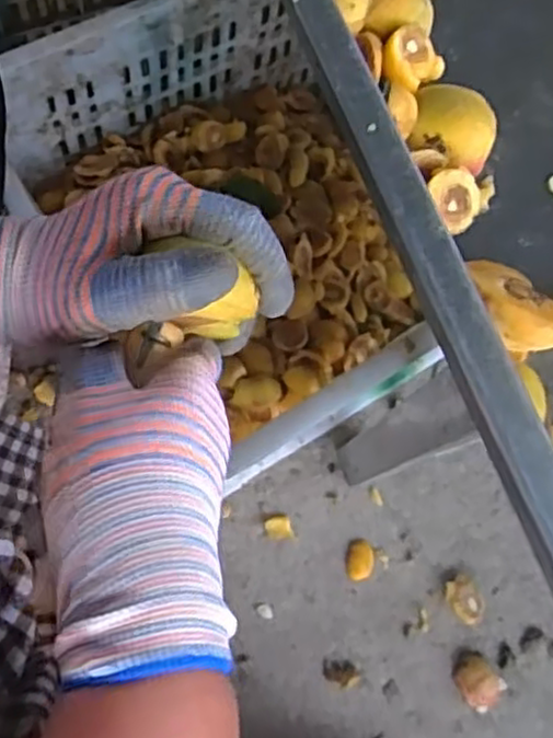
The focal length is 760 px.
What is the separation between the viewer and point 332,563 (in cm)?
76.3

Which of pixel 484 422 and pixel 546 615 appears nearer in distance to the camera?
pixel 484 422

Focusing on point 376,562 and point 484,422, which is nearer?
point 484,422

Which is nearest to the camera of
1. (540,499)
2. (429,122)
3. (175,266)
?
(175,266)

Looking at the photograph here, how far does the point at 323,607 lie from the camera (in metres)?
0.755

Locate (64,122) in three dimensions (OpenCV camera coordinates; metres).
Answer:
(-0.193, -0.223, 0.647)

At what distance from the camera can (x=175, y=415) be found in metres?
0.270

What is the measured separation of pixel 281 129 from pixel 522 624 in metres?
0.520

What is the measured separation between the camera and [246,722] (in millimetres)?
743

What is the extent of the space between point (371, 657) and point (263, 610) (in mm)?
104

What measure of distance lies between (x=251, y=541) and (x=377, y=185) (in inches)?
19.19

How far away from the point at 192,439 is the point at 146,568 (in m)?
0.049

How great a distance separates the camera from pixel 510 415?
1.065 feet

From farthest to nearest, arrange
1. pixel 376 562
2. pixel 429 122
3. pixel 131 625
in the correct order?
1. pixel 376 562
2. pixel 429 122
3. pixel 131 625

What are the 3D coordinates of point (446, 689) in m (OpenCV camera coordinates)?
(0.147, 0.277, 0.749)

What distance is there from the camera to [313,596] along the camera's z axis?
757 millimetres

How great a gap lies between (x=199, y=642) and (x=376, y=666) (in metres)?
0.550

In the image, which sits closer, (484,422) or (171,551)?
(171,551)

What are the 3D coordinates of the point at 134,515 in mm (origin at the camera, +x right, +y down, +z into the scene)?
(-45, 44, 244)

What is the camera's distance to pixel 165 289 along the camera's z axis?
0.276 metres

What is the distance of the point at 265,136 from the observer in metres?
0.734

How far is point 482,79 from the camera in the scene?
435 millimetres

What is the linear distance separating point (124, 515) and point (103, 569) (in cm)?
1.7
